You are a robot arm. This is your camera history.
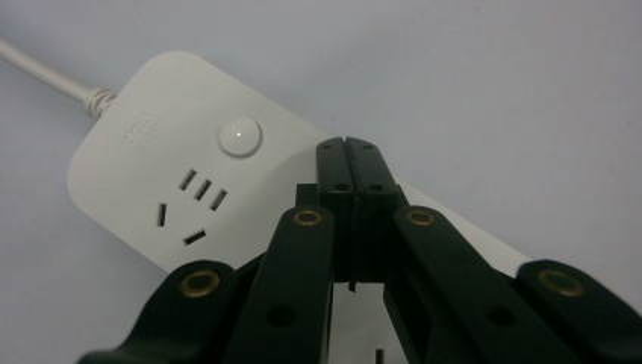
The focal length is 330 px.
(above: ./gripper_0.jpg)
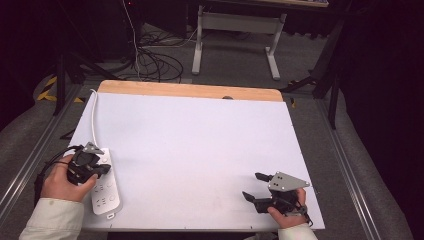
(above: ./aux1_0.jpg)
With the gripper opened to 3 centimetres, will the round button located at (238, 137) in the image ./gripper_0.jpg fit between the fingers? yes
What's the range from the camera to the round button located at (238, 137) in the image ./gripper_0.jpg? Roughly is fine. Approximately 11 centimetres.
